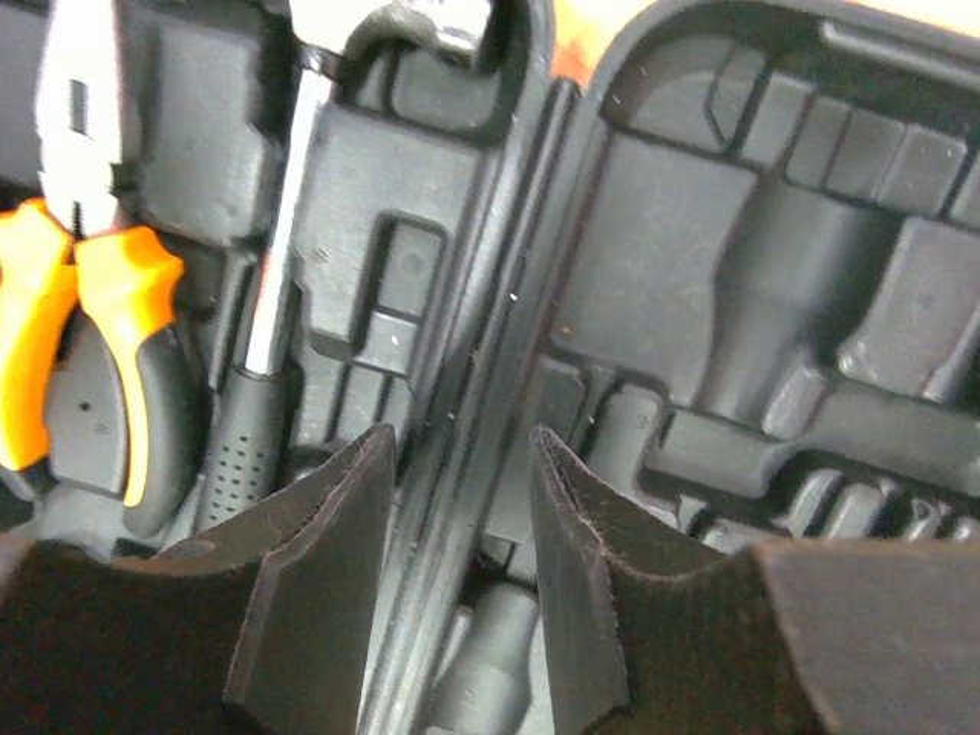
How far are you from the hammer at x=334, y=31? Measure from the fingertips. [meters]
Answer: It measures 0.099 m.
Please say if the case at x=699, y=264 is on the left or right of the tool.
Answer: Right, that's it.
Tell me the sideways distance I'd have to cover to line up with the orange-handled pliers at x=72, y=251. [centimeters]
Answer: Something like 9.2 cm to the left.
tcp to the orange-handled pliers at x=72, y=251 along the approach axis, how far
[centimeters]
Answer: 2.9 cm along the approach axis.
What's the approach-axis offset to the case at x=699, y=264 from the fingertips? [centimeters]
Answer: 3.2 cm more.
